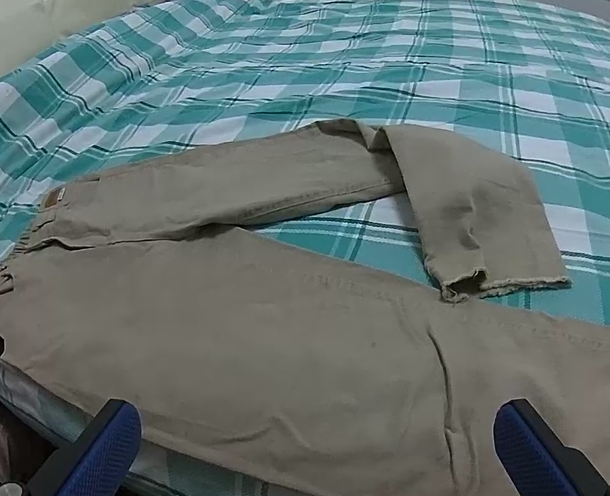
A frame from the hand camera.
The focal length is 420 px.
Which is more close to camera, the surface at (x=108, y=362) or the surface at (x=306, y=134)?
the surface at (x=108, y=362)
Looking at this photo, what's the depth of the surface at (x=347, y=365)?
31.4cm
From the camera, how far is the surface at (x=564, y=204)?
44.0cm
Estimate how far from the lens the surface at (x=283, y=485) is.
26.4cm
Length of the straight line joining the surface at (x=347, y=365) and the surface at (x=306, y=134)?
39.5cm
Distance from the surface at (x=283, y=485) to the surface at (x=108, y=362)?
18.4cm
